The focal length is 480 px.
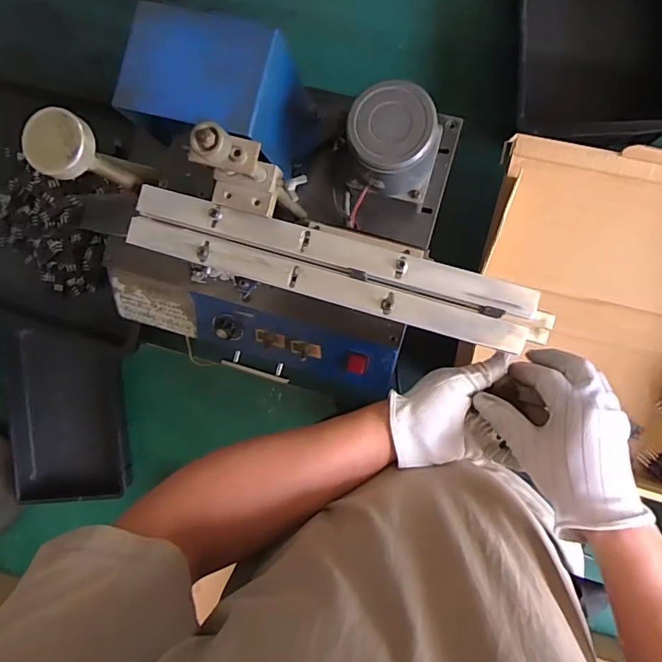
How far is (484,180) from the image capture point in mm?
654

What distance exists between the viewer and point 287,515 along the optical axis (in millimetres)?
397

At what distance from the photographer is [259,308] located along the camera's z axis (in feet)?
1.853

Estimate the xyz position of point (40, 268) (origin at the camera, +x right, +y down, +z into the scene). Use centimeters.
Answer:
(-47.4, -10.3, 79.5)

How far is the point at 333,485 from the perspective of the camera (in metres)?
0.410

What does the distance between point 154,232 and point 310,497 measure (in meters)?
0.270

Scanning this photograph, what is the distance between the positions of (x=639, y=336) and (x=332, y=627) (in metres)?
0.488

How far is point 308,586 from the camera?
289 millimetres

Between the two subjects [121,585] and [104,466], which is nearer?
[121,585]

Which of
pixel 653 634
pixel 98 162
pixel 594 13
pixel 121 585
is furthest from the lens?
pixel 594 13

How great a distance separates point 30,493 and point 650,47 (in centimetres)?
185.2

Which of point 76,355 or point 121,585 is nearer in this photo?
point 121,585

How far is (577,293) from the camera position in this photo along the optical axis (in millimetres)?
565

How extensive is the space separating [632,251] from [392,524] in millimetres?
428

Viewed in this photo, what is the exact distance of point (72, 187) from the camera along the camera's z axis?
0.755 metres

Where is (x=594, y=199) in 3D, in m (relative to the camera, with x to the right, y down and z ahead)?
(0.306, -0.152, 0.550)

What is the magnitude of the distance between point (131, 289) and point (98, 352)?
3.484 ft

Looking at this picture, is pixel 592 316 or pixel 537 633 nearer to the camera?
pixel 537 633

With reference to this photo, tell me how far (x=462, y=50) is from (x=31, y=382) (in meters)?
1.551

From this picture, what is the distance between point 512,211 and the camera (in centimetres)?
57.6

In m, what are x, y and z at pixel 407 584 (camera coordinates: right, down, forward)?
(0.048, 0.157, 0.300)

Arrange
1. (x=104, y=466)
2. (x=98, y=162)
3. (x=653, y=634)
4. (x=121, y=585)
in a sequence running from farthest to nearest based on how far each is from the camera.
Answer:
(x=104, y=466)
(x=98, y=162)
(x=653, y=634)
(x=121, y=585)

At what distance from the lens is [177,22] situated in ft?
1.387
